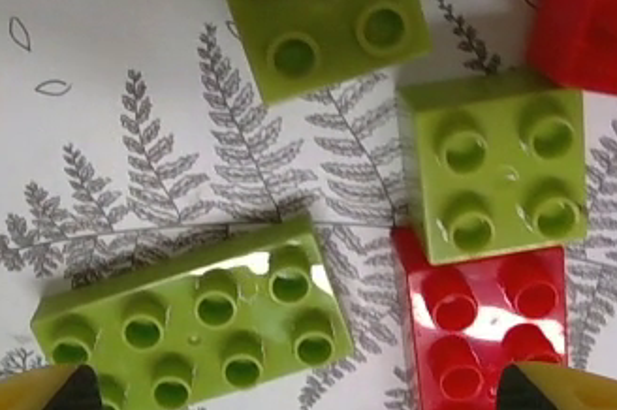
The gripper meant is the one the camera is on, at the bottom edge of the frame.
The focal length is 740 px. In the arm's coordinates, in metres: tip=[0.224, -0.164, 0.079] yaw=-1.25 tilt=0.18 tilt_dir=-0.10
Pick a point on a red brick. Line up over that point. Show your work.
Red brick: at (476, 363)
Spot straight below the gripper: (272, 201)
Error right in the picture ≈ 0.040 m
Error up in the picture ≈ -0.027 m
Picture right, in the arm's axes = (cos(yaw), sin(yaw)) = (cos(-1.25), sin(-1.25)) = (0.315, -0.949)
Picture up, in the arm's axes = (-sin(yaw), cos(yaw)) = (0.949, 0.315)
Move = error right · picture right + error up · picture up = 0.040 · (0.315, -0.949) + (-0.027) · (0.949, 0.315) = (-0.013, -0.046) m
New position = tip + move = (0.224, -0.164) + (-0.013, -0.046) = (0.211, -0.210) m
Distance to move = √((-0.013)² + (-0.046)²) = 0.048 m
Lined up before the move (within 0.02 m)? 0.048 ≥ 0.02, so no
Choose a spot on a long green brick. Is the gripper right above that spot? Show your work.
Long green brick: at (194, 322)
Spot straight below the gripper: (272, 201)
Error right in the picture ≈ -0.017 m
Error up in the picture ≈ -0.024 m
Picture right, in the arm's axes = (cos(yaw), sin(yaw)) = (cos(-1.25), sin(-1.25)) = (0.315, -0.949)
Picture up, in the arm's axes = (-sin(yaw), cos(yaw)) = (0.949, 0.315)
Move = error right · picture right + error up · picture up = -0.017 · (0.315, -0.949) + (-0.024) · (0.949, 0.315) = (-0.028, 0.009) m
New position = tip + move = (0.224, -0.164) + (-0.028, 0.009) = (0.196, -0.155) m
Distance to move = √((-0.028)² + 0.009²) = 0.029 m
Lined up (within 0.02 m)? 0.029 ≥ 0.02, so no
